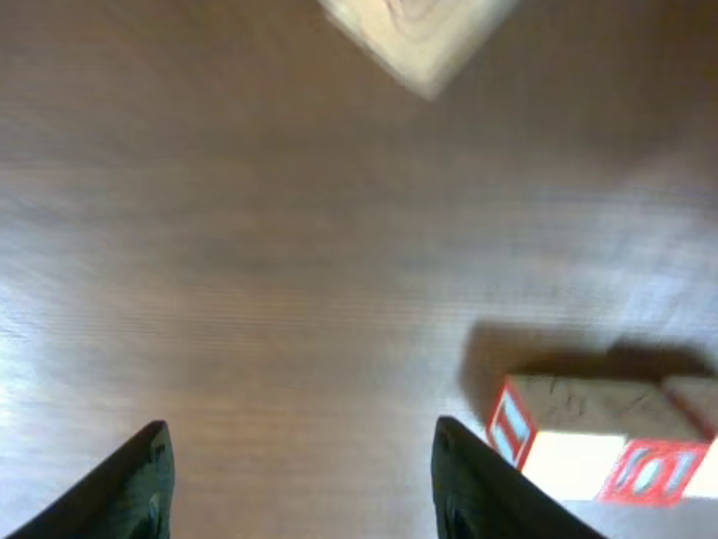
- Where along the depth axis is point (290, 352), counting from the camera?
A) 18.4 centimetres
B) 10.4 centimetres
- A) 18.4 centimetres
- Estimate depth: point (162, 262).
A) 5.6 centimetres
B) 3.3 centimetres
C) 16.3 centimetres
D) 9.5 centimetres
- C) 16.3 centimetres
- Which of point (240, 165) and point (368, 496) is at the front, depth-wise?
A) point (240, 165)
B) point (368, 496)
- A) point (240, 165)
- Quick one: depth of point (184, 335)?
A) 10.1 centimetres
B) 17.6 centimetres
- B) 17.6 centimetres
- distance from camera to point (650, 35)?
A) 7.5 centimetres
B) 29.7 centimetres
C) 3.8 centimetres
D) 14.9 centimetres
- D) 14.9 centimetres
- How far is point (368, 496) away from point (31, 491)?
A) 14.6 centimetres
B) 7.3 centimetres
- A) 14.6 centimetres
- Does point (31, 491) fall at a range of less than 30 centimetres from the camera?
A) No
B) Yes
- B) Yes
